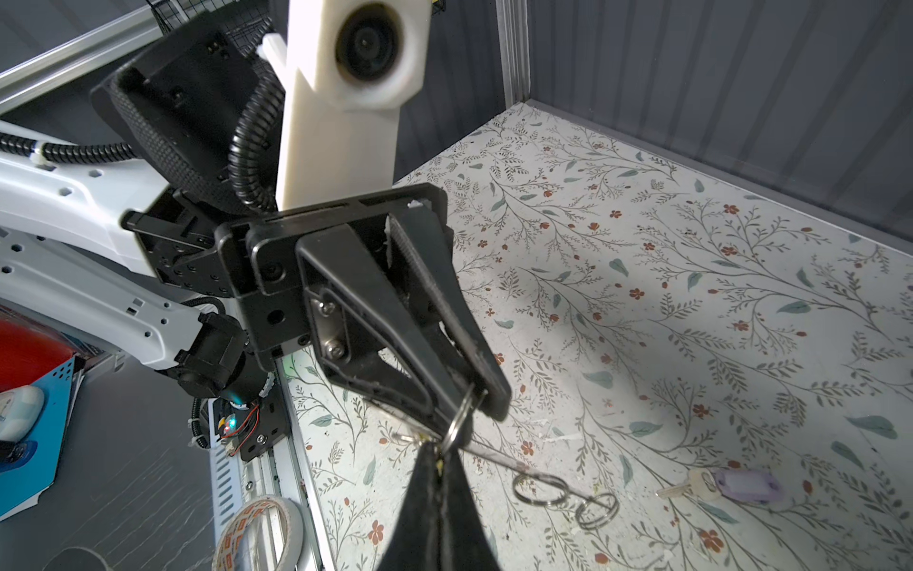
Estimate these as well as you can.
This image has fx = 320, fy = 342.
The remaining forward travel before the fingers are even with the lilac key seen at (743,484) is 12.2cm.
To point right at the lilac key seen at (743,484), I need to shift 27.2cm right and 19.6cm down.
